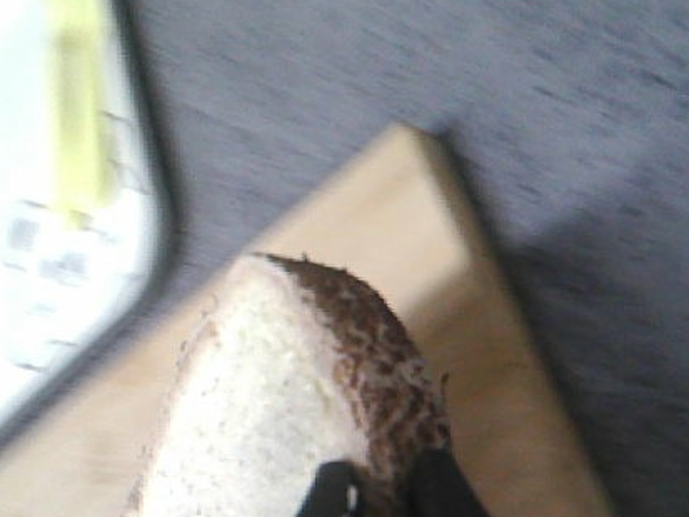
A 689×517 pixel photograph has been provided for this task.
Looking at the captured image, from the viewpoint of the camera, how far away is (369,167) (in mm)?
256

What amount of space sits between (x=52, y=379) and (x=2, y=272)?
0.10m

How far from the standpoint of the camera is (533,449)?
19.1 cm

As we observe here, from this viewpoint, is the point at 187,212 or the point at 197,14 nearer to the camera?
the point at 187,212

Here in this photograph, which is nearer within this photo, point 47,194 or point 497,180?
point 497,180

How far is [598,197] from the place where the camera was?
0.22 metres

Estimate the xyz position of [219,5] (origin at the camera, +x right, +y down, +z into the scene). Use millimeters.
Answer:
(-55, -110, 370)

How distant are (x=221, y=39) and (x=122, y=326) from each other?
13.0 cm

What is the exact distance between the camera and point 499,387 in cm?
20.2

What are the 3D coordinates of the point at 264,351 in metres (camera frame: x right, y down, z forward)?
(-0.015, 0.017, 0.152)

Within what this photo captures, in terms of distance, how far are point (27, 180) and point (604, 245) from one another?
0.33 meters

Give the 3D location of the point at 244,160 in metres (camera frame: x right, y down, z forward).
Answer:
(-0.039, -0.038, 0.329)

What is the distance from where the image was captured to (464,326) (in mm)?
215

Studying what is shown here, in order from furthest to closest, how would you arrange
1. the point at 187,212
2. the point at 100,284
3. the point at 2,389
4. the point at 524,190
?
the point at 2,389, the point at 100,284, the point at 187,212, the point at 524,190

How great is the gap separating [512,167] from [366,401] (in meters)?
0.14

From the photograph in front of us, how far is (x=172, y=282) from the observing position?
0.34 m

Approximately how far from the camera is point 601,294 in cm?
20.9

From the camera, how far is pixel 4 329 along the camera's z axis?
0.41 meters

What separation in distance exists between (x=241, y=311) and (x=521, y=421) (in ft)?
0.25

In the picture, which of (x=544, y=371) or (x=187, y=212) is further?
(x=187, y=212)

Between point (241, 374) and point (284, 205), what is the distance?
0.495ft

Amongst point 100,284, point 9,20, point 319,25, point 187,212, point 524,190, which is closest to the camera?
point 524,190

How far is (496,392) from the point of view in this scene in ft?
0.67
